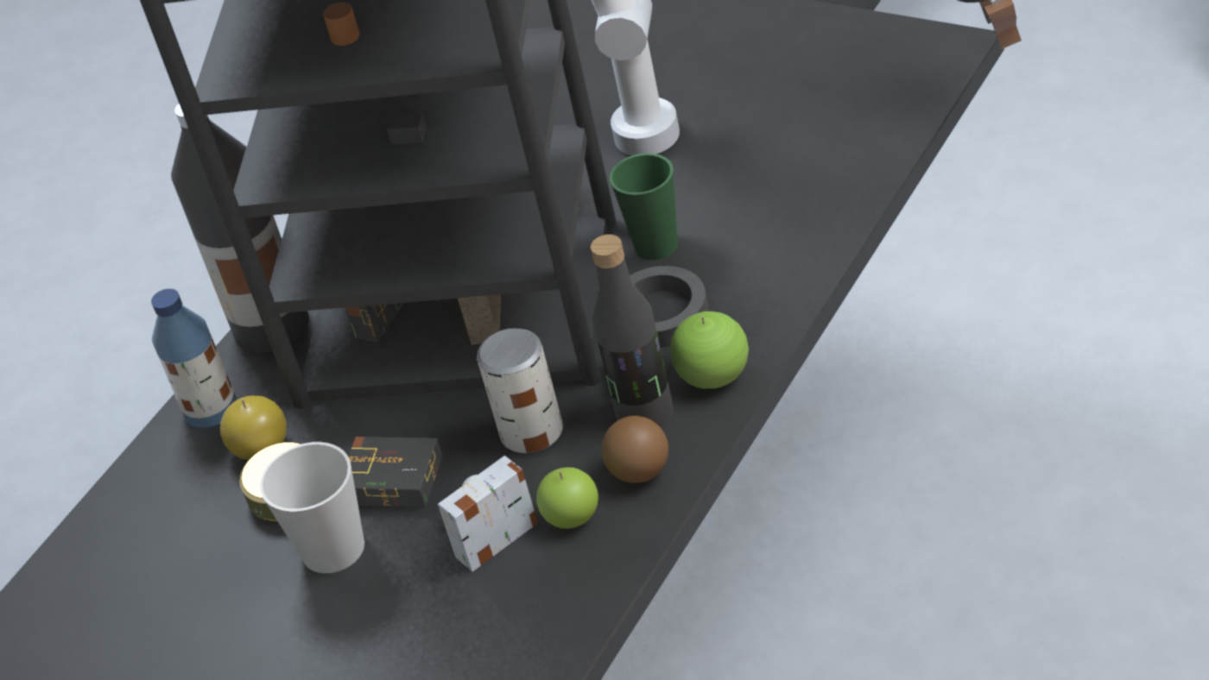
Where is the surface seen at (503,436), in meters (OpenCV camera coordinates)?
(-0.104, 0.099, 2.298)

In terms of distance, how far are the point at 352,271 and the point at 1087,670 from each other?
3.674 ft

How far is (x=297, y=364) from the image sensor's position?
2.382 meters

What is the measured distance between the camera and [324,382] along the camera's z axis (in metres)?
2.413

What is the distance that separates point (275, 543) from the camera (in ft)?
7.457

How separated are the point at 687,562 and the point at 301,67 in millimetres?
1161

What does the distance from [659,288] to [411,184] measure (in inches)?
14.13

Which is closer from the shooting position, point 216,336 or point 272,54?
point 272,54

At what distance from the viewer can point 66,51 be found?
431.1 centimetres

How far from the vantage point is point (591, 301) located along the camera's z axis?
243.3cm

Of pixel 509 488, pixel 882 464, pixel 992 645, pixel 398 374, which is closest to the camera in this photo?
pixel 509 488

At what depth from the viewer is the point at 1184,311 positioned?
326.8cm

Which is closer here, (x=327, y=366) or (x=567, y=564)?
(x=567, y=564)

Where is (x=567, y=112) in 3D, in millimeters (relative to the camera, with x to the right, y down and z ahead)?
(-45, -276, 2718)

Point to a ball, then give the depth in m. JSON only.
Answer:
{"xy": [635, 449], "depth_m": 2.200}

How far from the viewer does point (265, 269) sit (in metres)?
2.422

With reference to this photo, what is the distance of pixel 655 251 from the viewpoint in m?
2.479

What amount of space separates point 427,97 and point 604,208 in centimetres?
29.7

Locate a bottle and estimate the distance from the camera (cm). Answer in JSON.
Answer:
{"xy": [190, 361], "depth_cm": 235.4}
